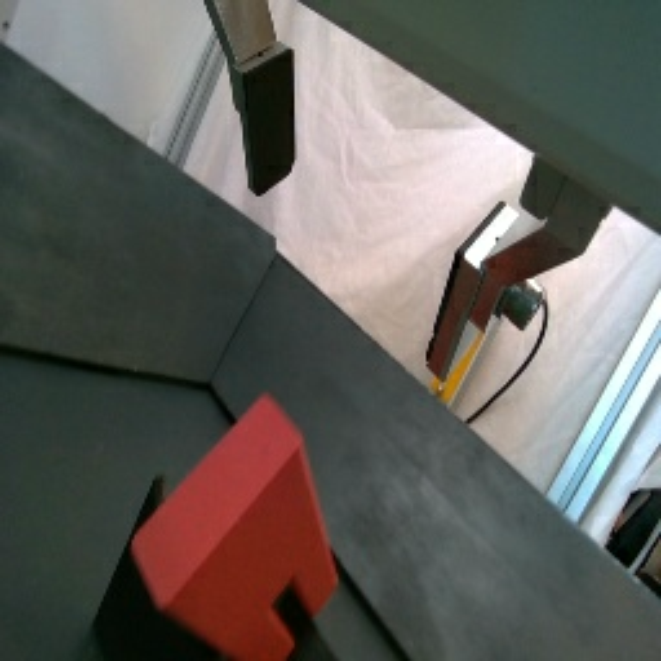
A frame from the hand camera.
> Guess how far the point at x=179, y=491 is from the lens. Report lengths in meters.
It's 0.149 m away.
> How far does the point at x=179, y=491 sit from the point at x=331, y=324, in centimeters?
About 43.1 cm apart.
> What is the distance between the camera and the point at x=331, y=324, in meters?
0.572 m.
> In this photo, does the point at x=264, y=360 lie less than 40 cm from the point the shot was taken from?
No
